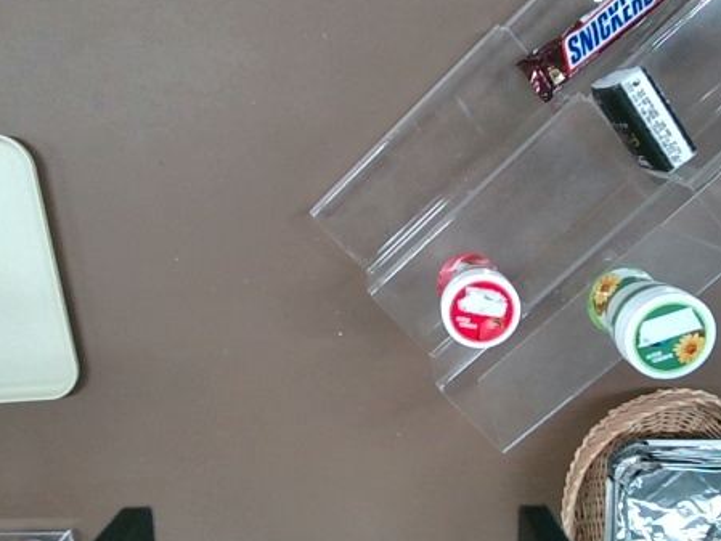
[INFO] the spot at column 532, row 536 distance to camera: 12.3 cm.
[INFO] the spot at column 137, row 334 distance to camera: 61.9 cm.
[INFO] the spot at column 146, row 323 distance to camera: 61.5 cm.
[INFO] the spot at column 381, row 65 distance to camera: 55.0 cm.
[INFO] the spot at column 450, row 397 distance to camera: 60.3 cm.
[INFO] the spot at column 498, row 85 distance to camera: 54.9 cm.
